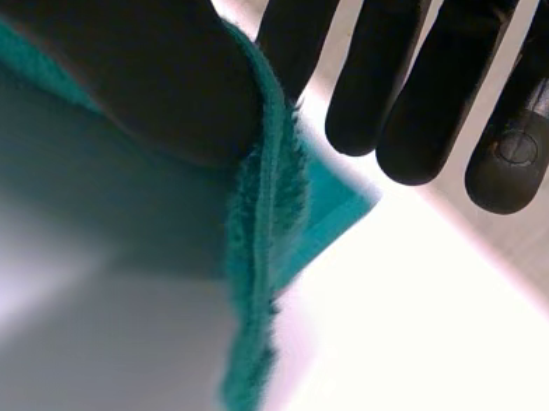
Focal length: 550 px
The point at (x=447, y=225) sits 611 mm from the camera.
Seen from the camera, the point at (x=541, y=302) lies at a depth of 619 mm.
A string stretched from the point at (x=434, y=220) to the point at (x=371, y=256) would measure 164 mm.
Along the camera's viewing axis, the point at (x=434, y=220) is 599 mm out.
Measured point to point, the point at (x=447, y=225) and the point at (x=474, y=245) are 42 mm apart.
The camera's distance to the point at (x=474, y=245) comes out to 619 mm.
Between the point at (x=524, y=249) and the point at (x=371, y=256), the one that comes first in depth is the point at (x=371, y=256).
